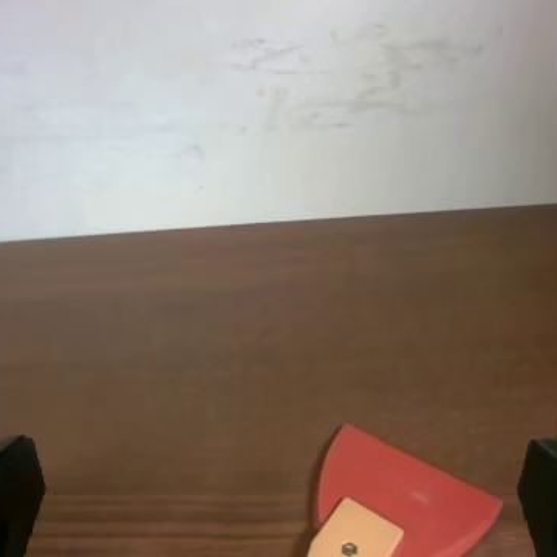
<question>left or right for the orange scraper
Tell me briefly.</question>
<answer>Right for the orange scraper.</answer>
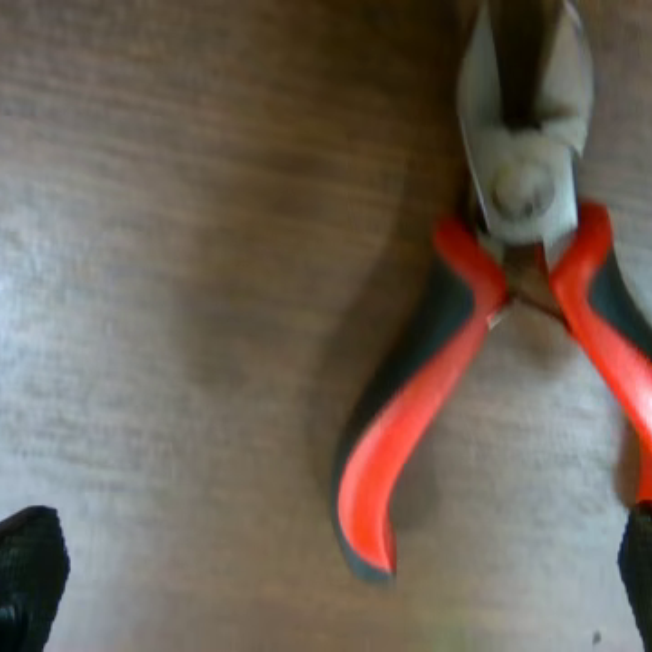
<question>left or right for the pliers
Tell me briefly.</question>
<answer>Right for the pliers.</answer>
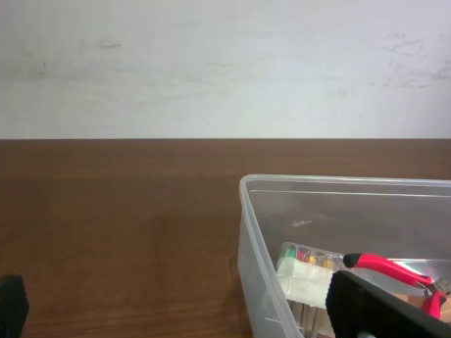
<question>left or right for the pliers
Tell me briefly.</question>
<answer>Right for the pliers.</answer>
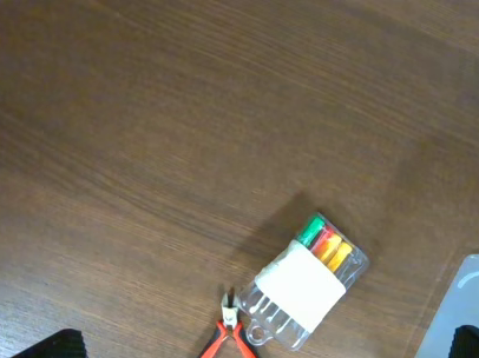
<question>left or right for the pliers
Tell me briefly.</question>
<answer>Left for the pliers.</answer>
